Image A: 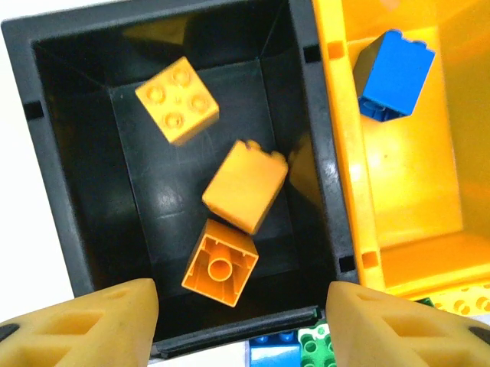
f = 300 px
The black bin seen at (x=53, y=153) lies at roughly 0.12 m from the camera.
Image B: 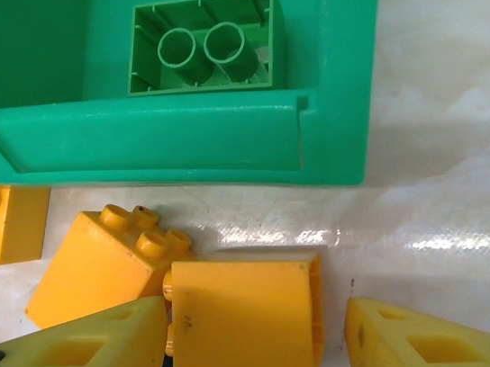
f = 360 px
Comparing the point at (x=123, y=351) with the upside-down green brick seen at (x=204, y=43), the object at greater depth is the upside-down green brick seen at (x=204, y=43).
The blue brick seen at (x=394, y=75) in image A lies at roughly 0.17 m from the camera.
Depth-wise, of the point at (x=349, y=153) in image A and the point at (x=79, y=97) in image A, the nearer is the point at (x=349, y=153) in image A.
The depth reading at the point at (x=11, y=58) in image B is 0.11 m.
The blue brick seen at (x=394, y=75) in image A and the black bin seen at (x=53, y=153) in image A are 0.17 m apart.
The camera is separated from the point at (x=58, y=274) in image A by 0.20 m.
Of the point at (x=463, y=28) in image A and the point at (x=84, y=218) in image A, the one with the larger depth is the point at (x=463, y=28) in image A.
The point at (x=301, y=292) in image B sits 0.08 m from the camera.
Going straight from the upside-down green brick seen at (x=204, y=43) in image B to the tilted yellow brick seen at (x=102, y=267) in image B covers 0.07 m.
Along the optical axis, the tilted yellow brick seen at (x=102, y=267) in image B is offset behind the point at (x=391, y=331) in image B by 0.04 m.
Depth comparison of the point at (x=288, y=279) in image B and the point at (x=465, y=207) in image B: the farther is the point at (x=465, y=207) in image B.
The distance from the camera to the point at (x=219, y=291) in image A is 0.17 m.
